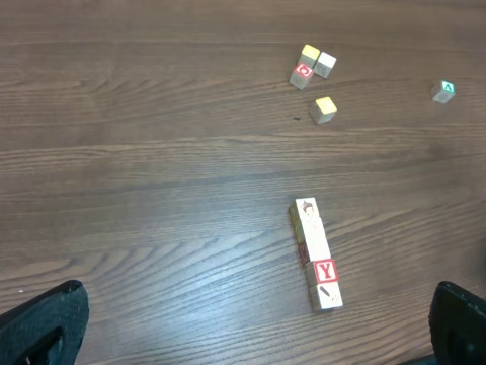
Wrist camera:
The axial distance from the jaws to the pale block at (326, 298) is 9.4 in.
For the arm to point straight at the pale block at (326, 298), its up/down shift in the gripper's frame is 9.5 in down.
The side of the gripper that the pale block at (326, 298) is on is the right.
